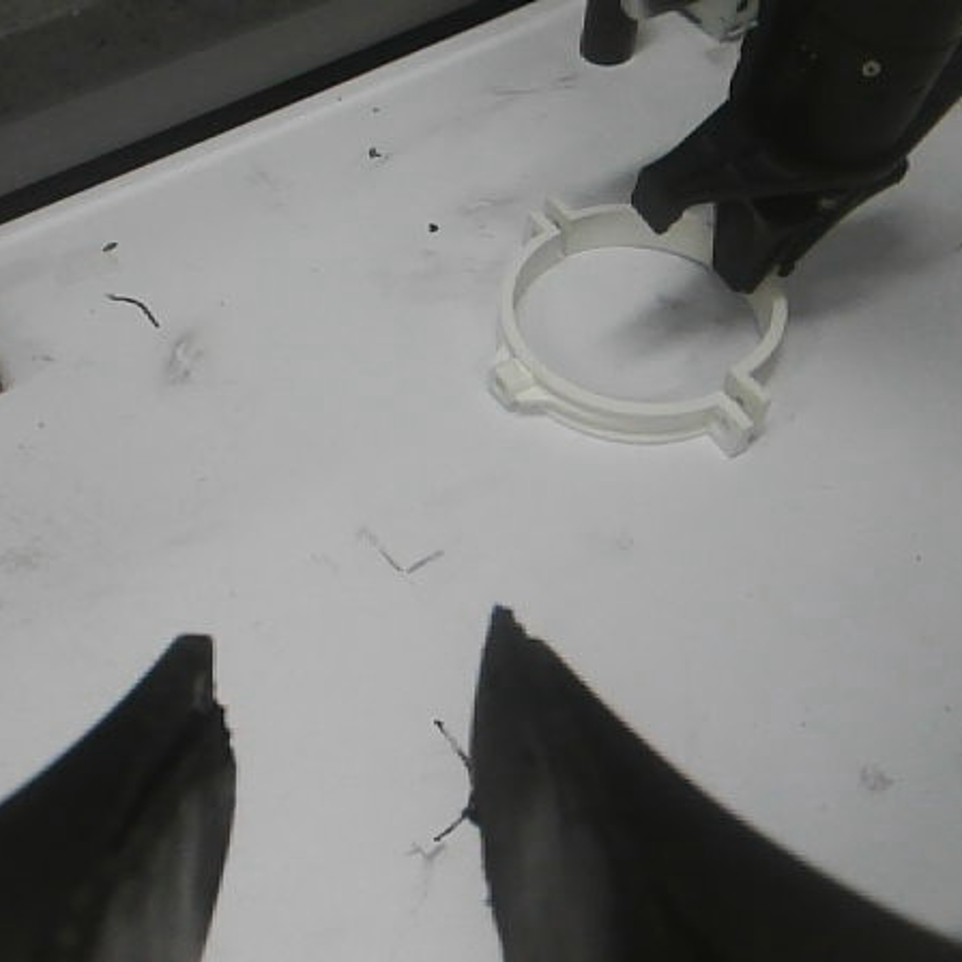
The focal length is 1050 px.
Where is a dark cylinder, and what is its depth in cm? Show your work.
Position in the image: (600, 52)
Edge pixels: (582, 32), (636, 32)
Size in the image = 636 - 582 = 54 px
Physical size ≈ 2.9 cm
Depth = focal length · physical size / size in the image = 1050 · 2.9 / 54 = 56.4 cm
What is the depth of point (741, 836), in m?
0.080
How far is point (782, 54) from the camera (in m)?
0.368
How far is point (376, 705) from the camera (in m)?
0.380
